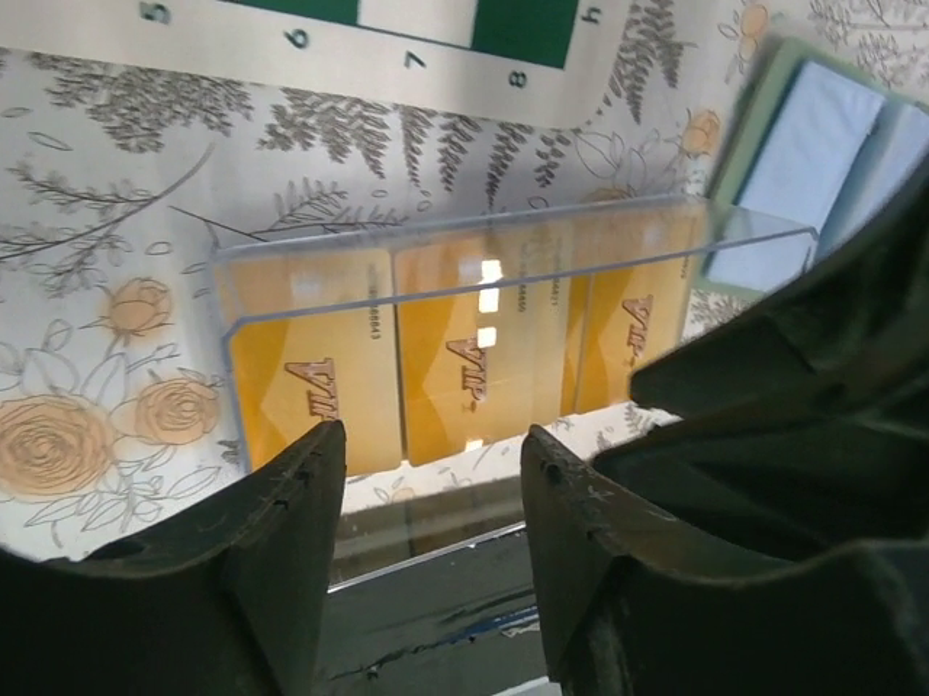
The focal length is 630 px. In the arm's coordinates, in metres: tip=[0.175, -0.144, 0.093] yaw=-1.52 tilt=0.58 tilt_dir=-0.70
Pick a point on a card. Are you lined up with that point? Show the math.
Card: pixel (314, 361)
Where the gripper would land: (346, 327)
Error right in the picture ≈ -0.012 m
Error up in the picture ≈ -0.011 m
Picture right, in the arm's axes = (cos(yaw), sin(yaw)) = (cos(-1.52), sin(-1.52)) = (0.051, -0.999)
Picture up, in the arm's axes = (-sin(yaw), cos(yaw)) = (0.999, 0.051)
Move = error right × picture right + error up × picture up = -0.012 × (0.051, -0.999) + (-0.011) × (0.999, 0.051) = (-0.012, 0.011) m
New position = tip + move = (0.175, -0.144) + (-0.012, 0.011) = (0.163, -0.133) m
Distance to move = √((-0.012)² + 0.011²) = 0.016 m
Lined up (within 0.02 m)? 0.016 < 0.02, so yes
